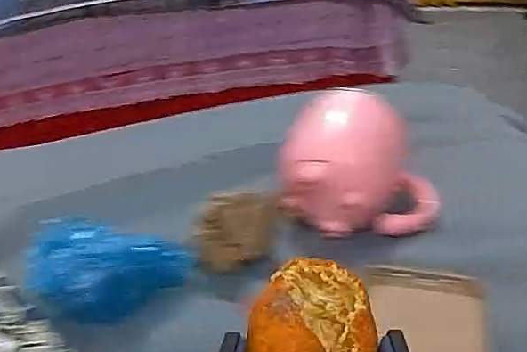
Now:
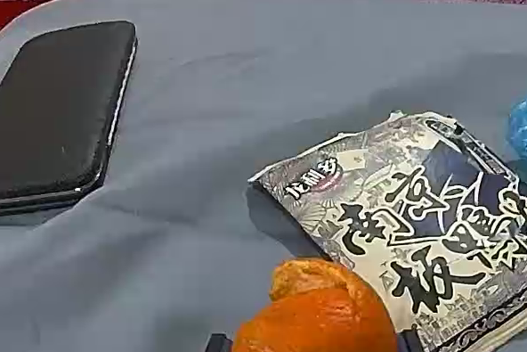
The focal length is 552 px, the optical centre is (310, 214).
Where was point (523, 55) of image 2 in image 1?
[77, 191]
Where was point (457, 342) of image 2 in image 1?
out of view
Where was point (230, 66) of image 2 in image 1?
out of view
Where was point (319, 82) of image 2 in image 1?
out of view
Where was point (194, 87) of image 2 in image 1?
out of view
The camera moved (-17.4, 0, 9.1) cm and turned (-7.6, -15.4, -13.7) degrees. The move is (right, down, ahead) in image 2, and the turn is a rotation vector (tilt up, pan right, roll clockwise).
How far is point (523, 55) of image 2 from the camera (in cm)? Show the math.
Same point in image 1: (77, 191)
Lens distortion: too large to triangulate
Depth by eye ≈ 29.5 cm
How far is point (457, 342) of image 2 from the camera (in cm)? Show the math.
Same point in image 1: out of view, so can't triangulate
Depth by eye ≈ 17.3 cm
